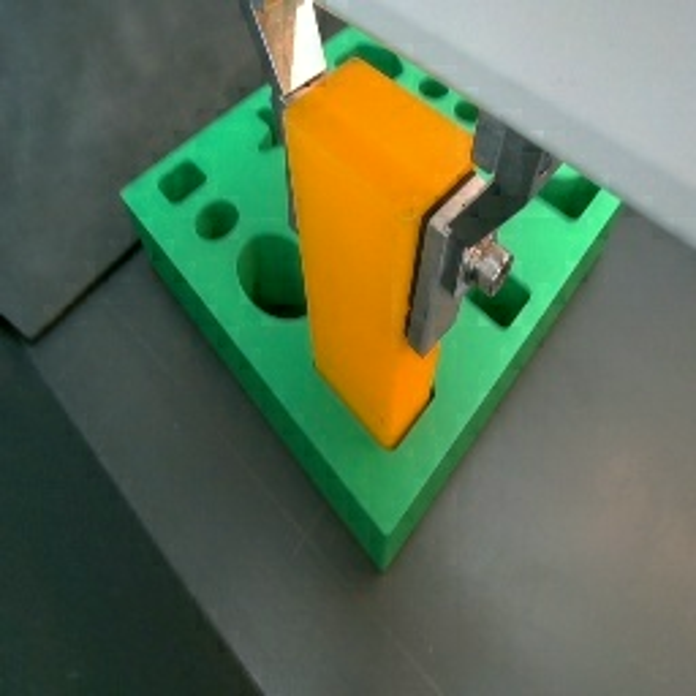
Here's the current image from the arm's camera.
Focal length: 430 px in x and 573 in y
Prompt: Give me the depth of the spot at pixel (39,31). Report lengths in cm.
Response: Depth: 28.1 centimetres.

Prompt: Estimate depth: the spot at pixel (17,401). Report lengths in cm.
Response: That's 22.7 centimetres.

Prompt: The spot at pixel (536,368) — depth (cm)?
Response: Looks like 26.0 centimetres.

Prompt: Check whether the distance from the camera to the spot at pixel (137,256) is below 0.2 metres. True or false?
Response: false

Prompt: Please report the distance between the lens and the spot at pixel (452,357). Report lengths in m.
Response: 0.209 metres from the camera.

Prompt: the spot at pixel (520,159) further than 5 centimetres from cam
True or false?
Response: true

